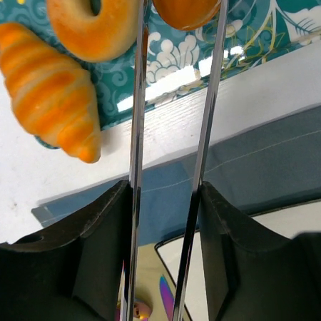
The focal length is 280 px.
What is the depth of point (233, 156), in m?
0.268
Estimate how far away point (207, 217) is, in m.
0.093
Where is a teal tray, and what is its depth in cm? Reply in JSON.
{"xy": [285, 14], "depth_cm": 22.8}
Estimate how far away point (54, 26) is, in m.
0.237
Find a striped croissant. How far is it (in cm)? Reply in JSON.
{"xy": [50, 92], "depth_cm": 23.4}
